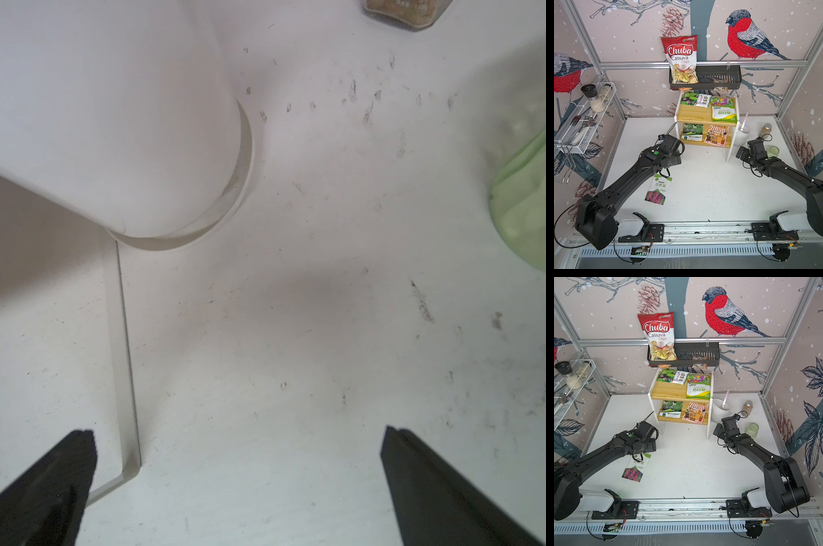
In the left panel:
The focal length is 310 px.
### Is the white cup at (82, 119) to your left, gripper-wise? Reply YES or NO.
YES.

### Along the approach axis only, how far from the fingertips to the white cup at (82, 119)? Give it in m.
About 0.038 m.

